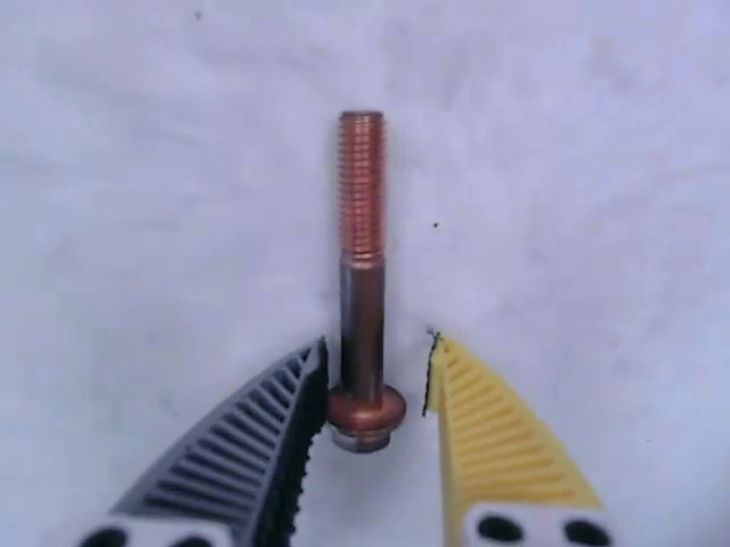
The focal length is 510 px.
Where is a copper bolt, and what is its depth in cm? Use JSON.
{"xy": [362, 275], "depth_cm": 12.0}
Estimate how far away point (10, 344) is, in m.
0.131
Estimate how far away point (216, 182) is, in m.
0.119
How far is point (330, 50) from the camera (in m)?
0.110
